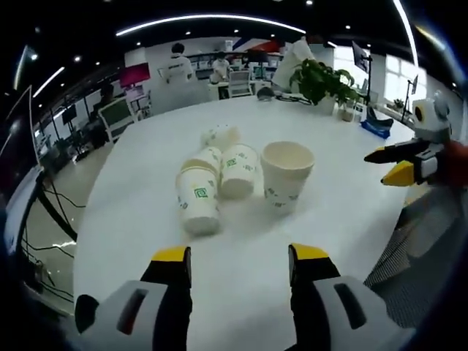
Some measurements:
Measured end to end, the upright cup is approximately 11.1 centimeters.
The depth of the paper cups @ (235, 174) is 24.2 centimeters.
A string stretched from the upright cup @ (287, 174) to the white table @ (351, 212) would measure 16.9 centimeters.
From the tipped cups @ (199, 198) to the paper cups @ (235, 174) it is 7.2 centimeters.
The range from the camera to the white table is 22.0 centimeters.
